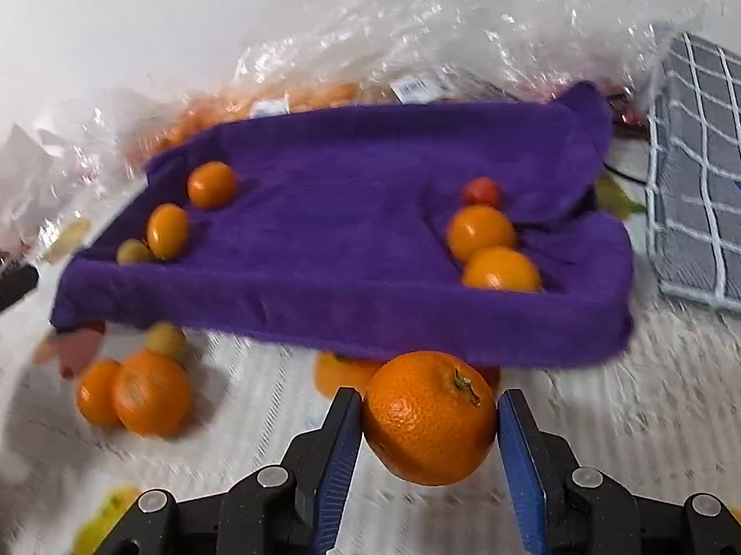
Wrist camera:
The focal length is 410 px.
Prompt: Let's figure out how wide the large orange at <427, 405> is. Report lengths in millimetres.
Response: 35 millimetres

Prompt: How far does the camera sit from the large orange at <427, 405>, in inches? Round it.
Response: 4 inches

